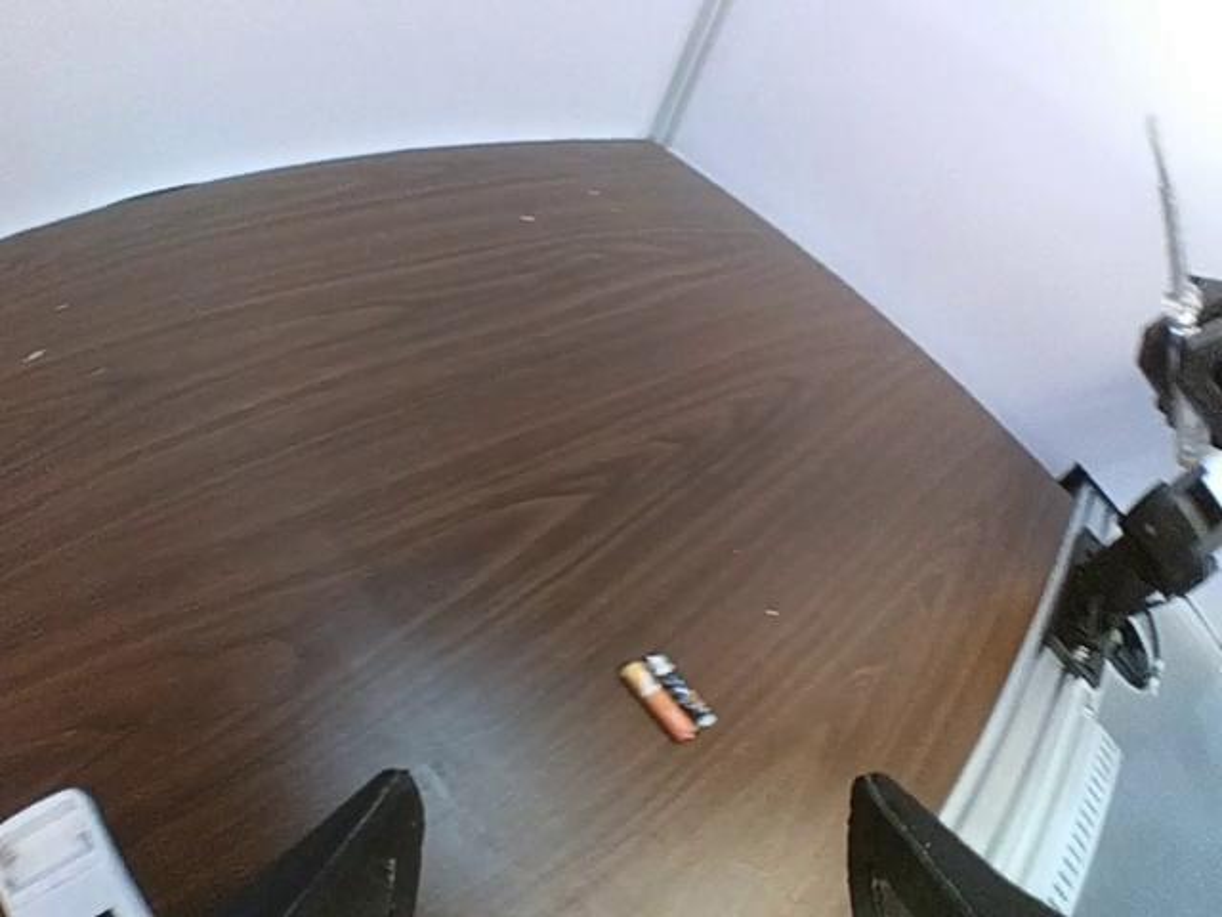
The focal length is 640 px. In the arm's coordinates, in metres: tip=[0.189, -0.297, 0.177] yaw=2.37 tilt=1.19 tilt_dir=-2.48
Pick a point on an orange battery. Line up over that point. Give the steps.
Orange battery: at (669, 715)
Going straight down, the gripper lands at: (492, 891)
Gap right in the image ≈ 0.073 m
Gap up in the image ≈ 0.087 m
Image right, in the arm's axes = (cos(yaw), sin(yaw)) = (cos(2.37), sin(2.37)) = (-0.717, 0.697)
Image up, in the arm's axes = (-sin(yaw), cos(yaw)) = (-0.697, -0.717)
Move = gap right × image right + gap up × image up = 0.073 × (-0.717, 0.697) + 0.087 × (-0.697, -0.717) = (-0.113, -0.011) m
Target = tip + move = (0.189, -0.297) + (-0.113, -0.011) = (0.076, -0.308) m
Length of the move = √((-0.113)² + (-0.011)²) = 0.114 m
Lined up before moving (within 0.02 m)? 0.114 ≥ 0.02, so no
